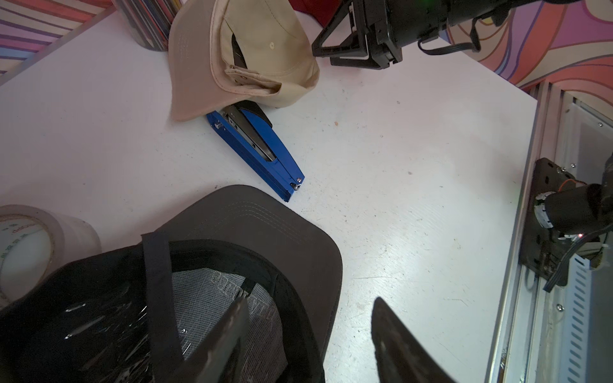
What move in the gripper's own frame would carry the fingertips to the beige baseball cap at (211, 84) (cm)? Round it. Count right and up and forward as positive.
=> [-12, 7, 24]
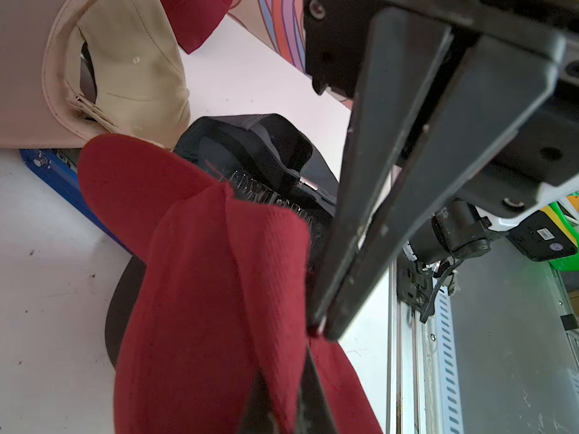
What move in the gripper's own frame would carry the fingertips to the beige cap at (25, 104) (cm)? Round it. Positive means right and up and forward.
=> [-24, 1, 23]
